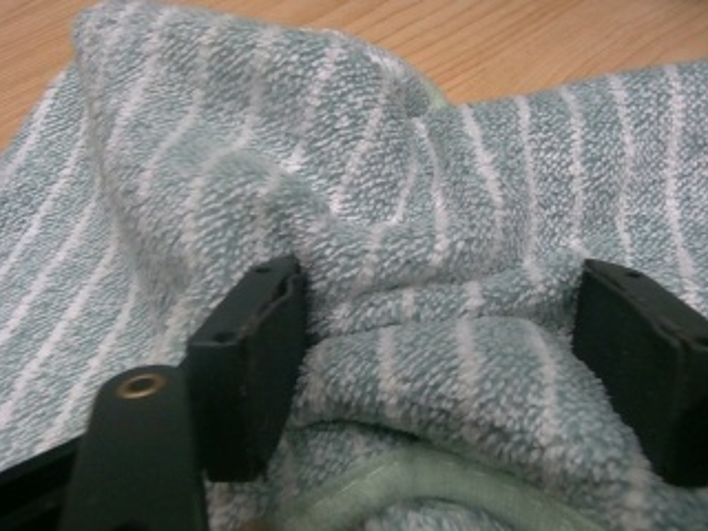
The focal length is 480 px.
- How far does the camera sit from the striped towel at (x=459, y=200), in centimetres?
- 10.5 centimetres
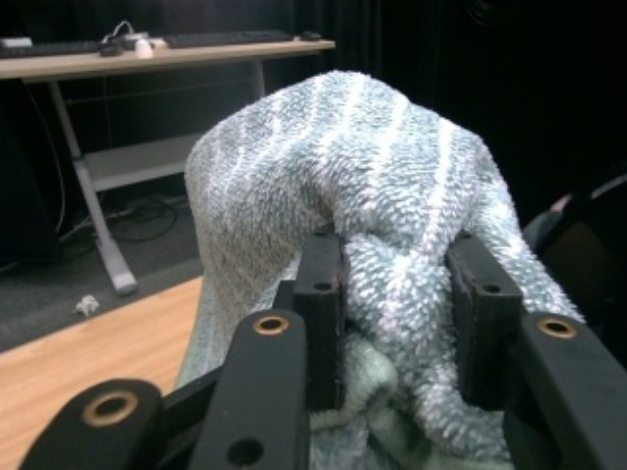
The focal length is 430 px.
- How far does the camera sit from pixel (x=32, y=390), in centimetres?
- 35.8 centimetres
